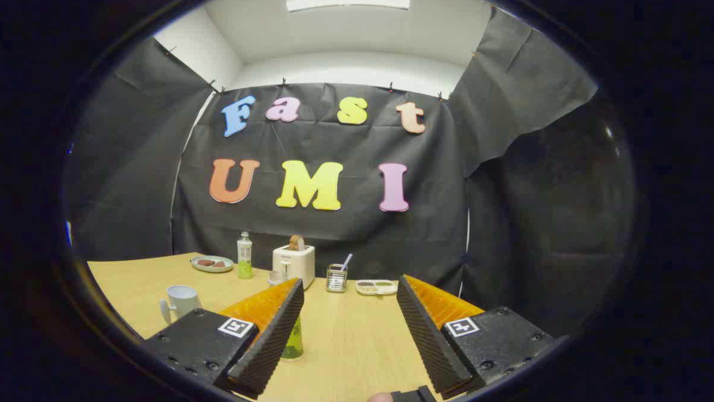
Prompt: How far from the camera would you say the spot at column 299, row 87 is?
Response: about 1127 millimetres

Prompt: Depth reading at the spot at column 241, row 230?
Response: about 876 millimetres

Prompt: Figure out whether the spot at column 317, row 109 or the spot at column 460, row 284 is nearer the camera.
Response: the spot at column 460, row 284

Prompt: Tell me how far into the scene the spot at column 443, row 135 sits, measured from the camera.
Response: about 1028 millimetres

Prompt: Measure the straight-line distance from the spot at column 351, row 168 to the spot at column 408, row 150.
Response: about 341 millimetres

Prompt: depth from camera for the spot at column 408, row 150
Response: about 1020 millimetres

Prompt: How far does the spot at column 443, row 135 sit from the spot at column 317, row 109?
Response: about 817 millimetres

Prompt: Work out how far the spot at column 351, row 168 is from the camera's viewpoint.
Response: about 1017 millimetres

